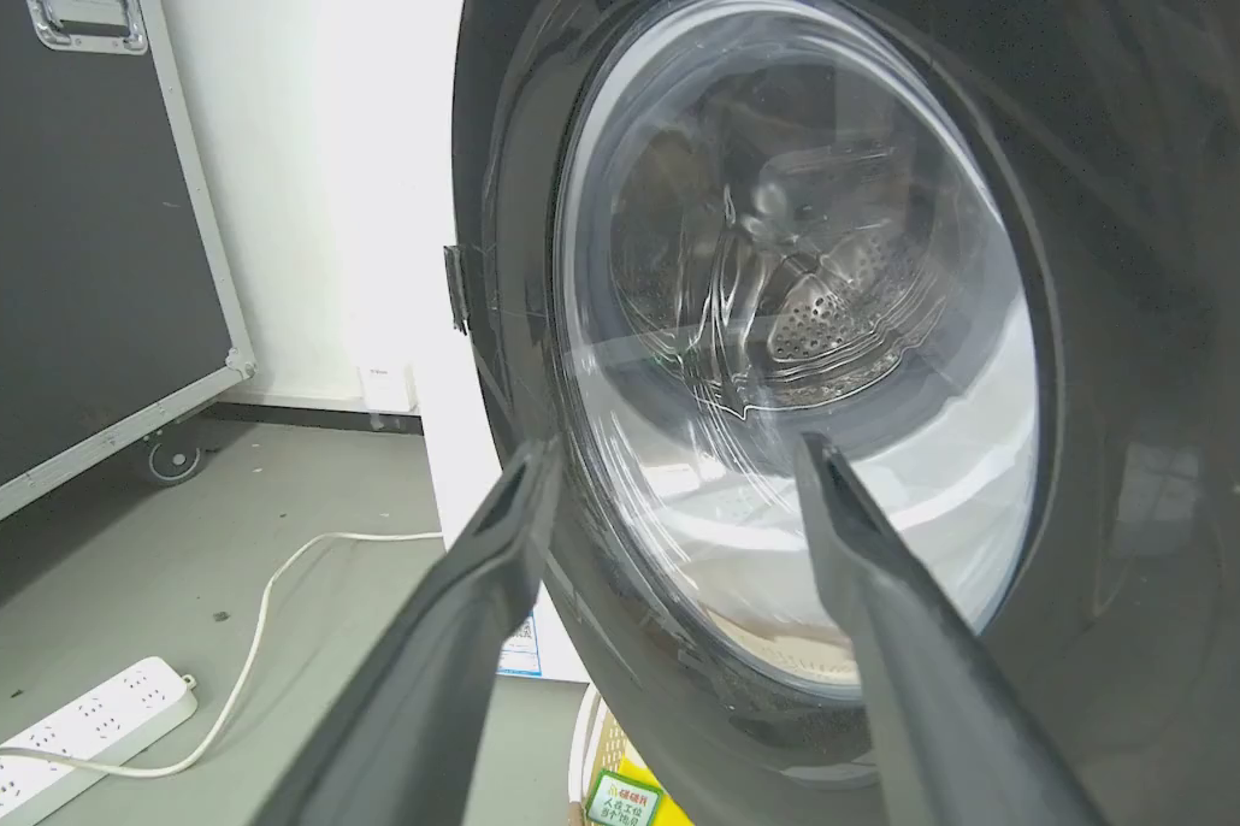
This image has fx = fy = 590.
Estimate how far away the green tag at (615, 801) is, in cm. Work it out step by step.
Real span: about 4.7 cm
Endpoints: (594, 793), (652, 816)
Apparent span = sqrt((652 - 594)^2 + (816 - 793)^2) = 62 px
Distance = focal length * real span / apparent span = 590 * 4.7 / 62 = 44.7 cm
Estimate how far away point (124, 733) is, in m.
0.574
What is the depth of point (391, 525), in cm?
91.8
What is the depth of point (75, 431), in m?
0.772
